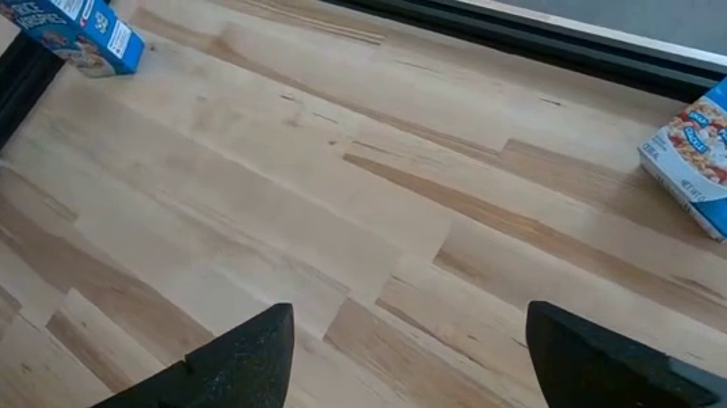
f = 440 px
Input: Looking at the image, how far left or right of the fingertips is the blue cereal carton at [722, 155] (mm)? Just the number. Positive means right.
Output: +187
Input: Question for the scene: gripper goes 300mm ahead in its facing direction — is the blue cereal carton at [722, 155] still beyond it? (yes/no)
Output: no
